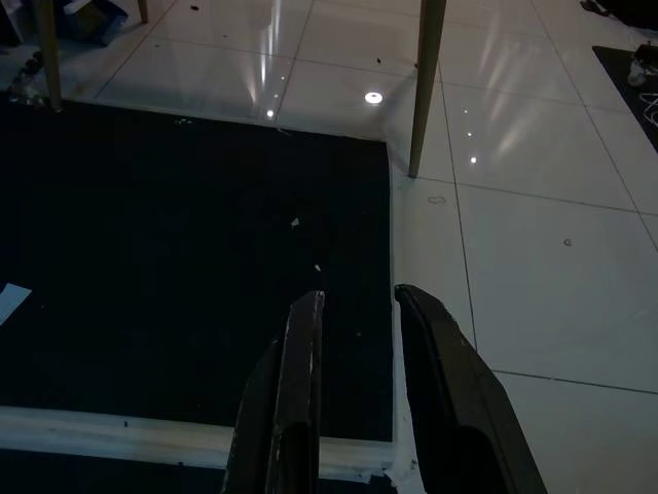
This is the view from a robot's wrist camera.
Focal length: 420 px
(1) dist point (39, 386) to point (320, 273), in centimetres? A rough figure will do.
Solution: 57
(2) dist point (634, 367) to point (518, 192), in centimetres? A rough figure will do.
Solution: 51
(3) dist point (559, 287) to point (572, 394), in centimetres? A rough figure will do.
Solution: 26
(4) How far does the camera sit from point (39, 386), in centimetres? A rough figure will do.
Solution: 76
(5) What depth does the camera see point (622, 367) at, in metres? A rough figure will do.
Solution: 0.88
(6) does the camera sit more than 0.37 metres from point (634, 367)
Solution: yes
